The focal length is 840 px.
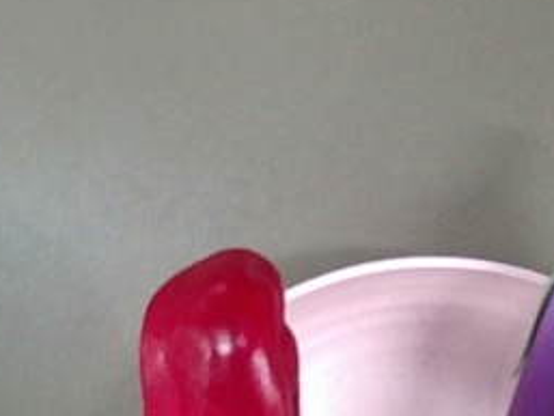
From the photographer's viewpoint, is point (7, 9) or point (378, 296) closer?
point (378, 296)

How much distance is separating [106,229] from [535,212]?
5.58 inches

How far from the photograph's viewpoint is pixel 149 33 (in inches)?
11.35

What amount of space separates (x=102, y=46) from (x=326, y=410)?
0.470 feet

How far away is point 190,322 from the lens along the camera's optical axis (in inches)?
5.27

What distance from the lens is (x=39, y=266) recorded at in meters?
0.283

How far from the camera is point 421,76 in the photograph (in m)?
0.281

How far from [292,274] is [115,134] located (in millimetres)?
76

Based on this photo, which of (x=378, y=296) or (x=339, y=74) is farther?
(x=339, y=74)

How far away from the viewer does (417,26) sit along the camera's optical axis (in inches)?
11.14

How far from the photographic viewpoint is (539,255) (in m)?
0.273

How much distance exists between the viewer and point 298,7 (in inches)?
11.26

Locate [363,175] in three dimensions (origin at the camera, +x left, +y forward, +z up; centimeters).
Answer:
(-2.8, 27.9, 1.0)

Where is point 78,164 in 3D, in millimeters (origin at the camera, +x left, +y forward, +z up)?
(68, 285, 14)

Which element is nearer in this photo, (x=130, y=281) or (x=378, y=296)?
(x=378, y=296)

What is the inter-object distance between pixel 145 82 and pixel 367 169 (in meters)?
0.080

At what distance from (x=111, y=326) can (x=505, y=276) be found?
0.129 meters

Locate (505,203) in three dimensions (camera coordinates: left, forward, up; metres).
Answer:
(-0.074, 0.275, 0.001)

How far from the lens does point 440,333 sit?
0.852 ft

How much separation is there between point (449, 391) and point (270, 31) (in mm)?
132

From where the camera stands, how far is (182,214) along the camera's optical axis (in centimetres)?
28.1
